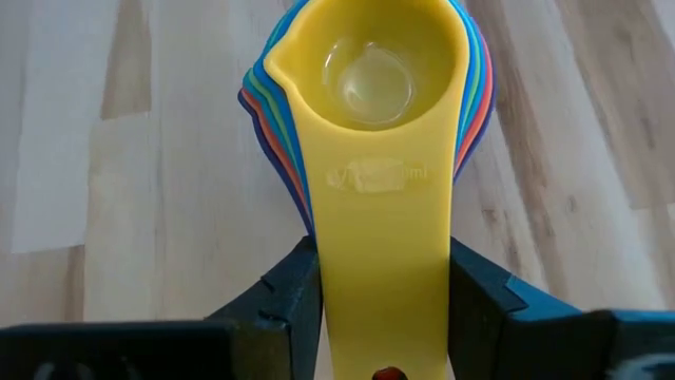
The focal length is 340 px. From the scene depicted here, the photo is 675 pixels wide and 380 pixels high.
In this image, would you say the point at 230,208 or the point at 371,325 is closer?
the point at 371,325

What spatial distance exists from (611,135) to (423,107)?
11.9cm

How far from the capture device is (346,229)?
0.090 metres

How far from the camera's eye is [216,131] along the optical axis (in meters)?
0.185

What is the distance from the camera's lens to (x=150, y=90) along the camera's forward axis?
196 mm

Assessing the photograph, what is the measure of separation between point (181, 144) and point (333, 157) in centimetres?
12.8

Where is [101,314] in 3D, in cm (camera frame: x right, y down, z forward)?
(-12.1, 6.2, 17.0)

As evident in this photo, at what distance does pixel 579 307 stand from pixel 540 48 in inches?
4.99

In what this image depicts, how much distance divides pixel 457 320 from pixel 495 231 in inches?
3.53

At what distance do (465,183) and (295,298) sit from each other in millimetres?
121

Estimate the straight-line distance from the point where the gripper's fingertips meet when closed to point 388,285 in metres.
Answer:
0.021

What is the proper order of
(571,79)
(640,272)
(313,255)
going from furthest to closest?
(571,79)
(640,272)
(313,255)

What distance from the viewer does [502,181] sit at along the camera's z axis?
16.1 centimetres

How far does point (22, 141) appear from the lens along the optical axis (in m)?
0.199

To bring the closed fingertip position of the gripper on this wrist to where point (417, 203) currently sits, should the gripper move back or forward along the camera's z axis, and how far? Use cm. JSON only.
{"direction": "back", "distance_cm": 2.1}

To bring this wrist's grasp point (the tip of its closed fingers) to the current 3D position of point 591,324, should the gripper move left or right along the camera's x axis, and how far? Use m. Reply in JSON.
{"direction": "right", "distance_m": 0.021}

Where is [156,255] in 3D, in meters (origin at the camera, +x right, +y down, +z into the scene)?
(-0.095, 0.033, 0.173)

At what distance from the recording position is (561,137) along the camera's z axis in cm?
16.2

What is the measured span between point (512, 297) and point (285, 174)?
0.067 m

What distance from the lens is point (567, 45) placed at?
0.172 meters

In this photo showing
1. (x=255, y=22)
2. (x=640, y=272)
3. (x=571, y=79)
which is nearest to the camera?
(x=640, y=272)

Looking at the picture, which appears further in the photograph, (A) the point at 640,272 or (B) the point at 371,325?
(A) the point at 640,272

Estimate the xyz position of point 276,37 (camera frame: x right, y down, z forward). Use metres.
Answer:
(-0.022, -0.050, 0.110)

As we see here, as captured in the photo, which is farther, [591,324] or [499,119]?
[499,119]

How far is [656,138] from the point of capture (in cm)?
15.7

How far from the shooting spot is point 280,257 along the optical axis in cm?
16.6

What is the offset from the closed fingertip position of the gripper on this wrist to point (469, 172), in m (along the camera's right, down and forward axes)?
(0.050, -0.028, 0.054)
